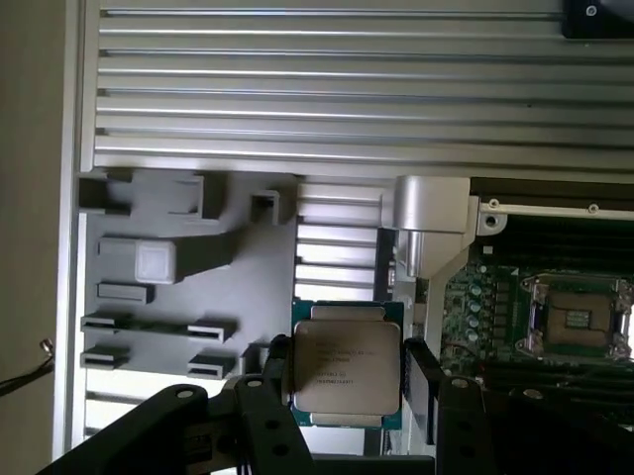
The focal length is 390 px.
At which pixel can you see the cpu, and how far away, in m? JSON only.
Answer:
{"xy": [348, 362], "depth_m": 0.138}

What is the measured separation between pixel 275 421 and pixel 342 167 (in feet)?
1.01

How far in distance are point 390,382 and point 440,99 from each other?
309 mm

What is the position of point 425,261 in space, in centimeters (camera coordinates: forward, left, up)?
(20.8, -5.8, -1.1)

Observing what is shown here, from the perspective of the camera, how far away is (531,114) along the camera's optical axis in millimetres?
363

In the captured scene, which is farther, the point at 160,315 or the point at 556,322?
the point at 160,315

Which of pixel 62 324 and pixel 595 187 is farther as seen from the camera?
pixel 62 324

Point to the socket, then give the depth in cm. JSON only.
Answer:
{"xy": [578, 319], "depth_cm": 33.8}

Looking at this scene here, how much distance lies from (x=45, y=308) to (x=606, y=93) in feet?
4.92

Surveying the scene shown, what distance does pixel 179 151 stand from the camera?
0.39 m

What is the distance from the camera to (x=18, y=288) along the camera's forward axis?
49.70 inches

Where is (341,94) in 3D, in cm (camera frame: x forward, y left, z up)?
(37.2, -2.4, 14.1)

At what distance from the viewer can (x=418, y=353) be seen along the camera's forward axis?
130 millimetres

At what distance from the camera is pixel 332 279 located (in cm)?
37.4

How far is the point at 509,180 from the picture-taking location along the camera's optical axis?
200 millimetres

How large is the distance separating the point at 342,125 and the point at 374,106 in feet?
0.12

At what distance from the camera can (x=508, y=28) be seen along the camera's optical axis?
362mm

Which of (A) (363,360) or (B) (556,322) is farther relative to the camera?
(B) (556,322)

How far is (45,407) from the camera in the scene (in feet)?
4.14
